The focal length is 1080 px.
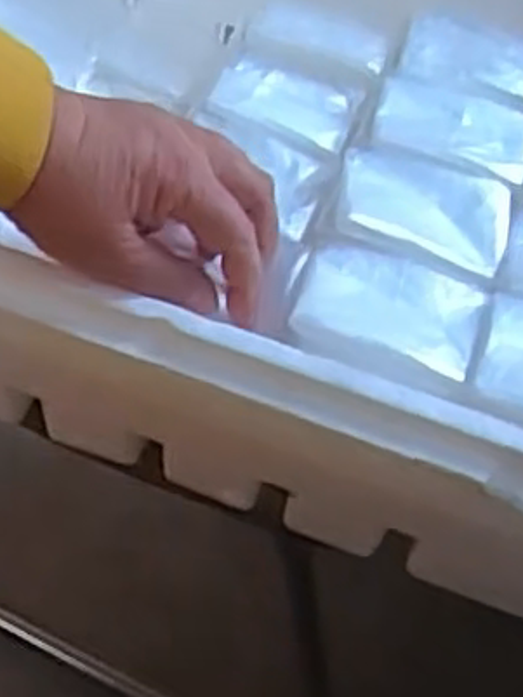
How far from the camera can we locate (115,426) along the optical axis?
533 millimetres

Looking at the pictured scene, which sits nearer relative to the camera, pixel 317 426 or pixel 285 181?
pixel 317 426

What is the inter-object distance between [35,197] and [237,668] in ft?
2.11

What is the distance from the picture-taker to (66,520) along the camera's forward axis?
101.7cm

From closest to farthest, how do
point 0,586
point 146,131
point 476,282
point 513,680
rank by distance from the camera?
1. point 146,131
2. point 476,282
3. point 513,680
4. point 0,586

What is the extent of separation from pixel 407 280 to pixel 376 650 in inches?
20.91

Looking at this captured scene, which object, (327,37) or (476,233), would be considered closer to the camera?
(476,233)

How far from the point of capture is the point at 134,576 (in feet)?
3.31

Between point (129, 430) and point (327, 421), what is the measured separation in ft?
0.39

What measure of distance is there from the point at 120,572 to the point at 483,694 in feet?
1.12

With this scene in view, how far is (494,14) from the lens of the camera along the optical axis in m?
0.61

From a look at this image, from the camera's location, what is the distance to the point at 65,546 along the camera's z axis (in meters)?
1.02

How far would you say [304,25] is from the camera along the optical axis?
61.4cm

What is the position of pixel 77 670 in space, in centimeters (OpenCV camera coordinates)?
(-15.7, 27.3, 91.2)

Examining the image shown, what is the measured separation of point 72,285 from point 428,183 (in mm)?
188

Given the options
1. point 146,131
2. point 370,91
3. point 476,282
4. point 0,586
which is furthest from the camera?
point 0,586

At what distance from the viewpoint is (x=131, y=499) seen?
1.00 m

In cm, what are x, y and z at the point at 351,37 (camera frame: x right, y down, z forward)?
(5.1, -17.5, 61.2)

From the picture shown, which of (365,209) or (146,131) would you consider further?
(365,209)

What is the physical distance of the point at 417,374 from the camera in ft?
1.51

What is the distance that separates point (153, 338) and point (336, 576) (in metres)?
0.54

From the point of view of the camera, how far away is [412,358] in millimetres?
463

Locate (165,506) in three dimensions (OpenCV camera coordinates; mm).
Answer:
(-89, 146, 996)
